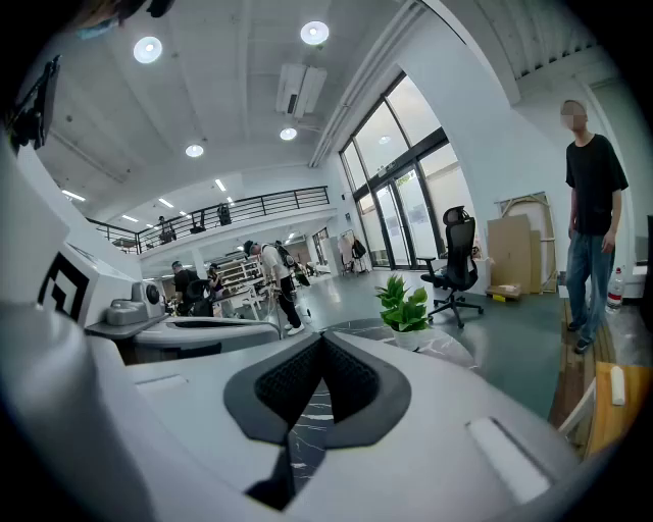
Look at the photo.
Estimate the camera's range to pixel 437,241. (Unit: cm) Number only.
290.0
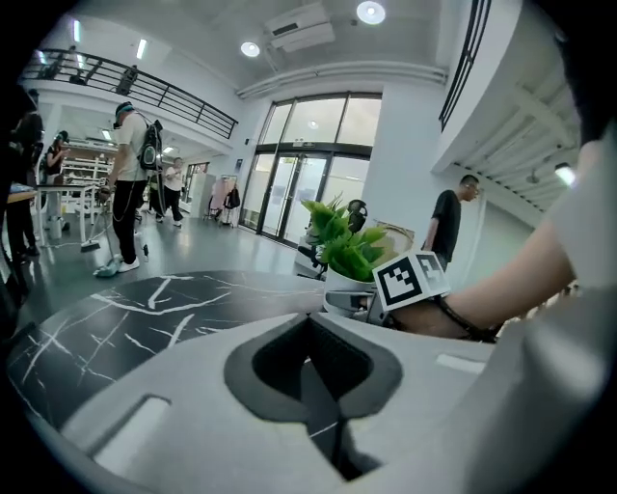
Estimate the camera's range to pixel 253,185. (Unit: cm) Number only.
422.0
